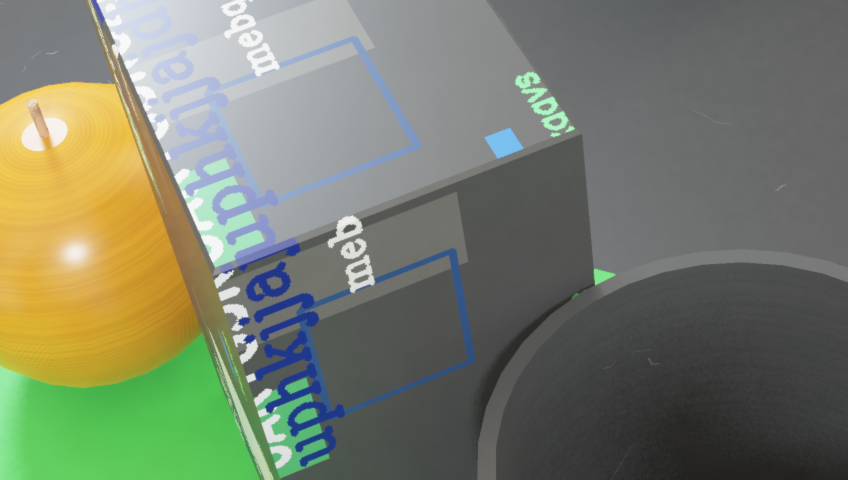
For this image, determine the depth of the spot at pixel x=506, y=0. [cm]
165.5
Tell me if the spot at pixel x=524, y=181 is nearer to the camera than 70 centimeters. (Y/N)
Y.
The spot at pixel x=239, y=372: more than 14 centimeters from the lens or not? (Y/N)
Y.
the spot at pixel x=153, y=386 further from lens than the spot at pixel x=408, y=5
(Y/N)
Y.
Is the spot at pixel x=354, y=470 less than 26 centimeters away from where the picture was taken? (Y/N)
N.
Please tell me the depth of the spot at pixel x=353, y=202 as seen from the camera. [cm]
27.8
